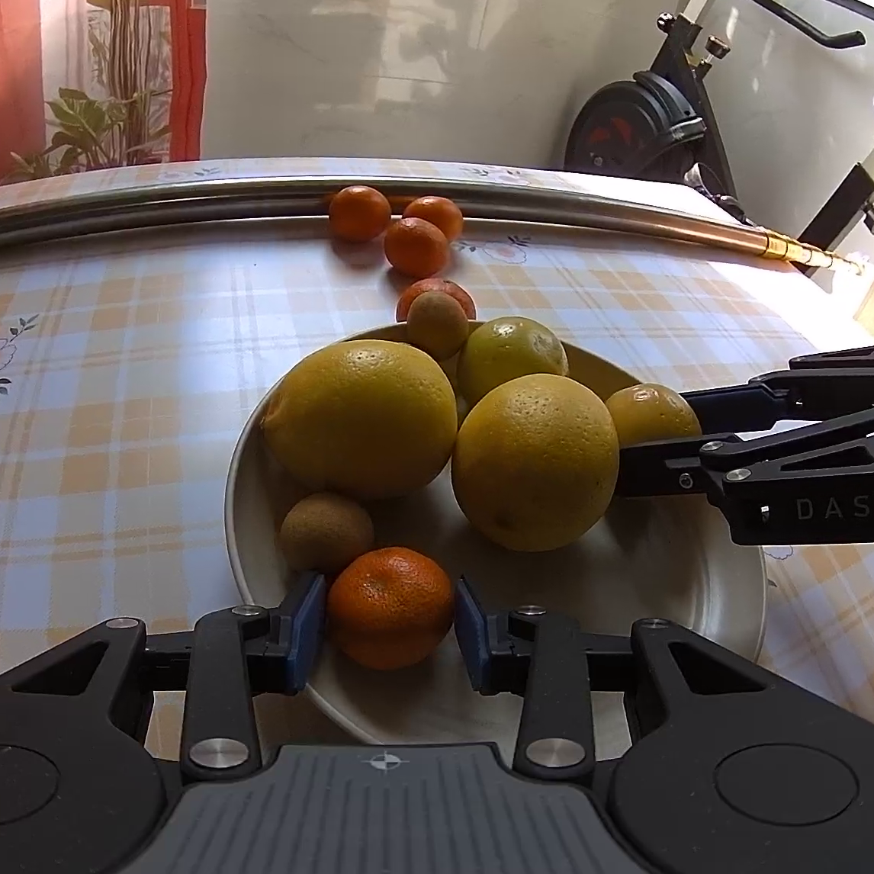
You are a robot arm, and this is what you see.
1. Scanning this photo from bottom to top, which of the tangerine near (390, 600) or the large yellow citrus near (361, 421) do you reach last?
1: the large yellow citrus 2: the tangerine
1
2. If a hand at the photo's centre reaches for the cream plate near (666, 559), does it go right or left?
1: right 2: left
1
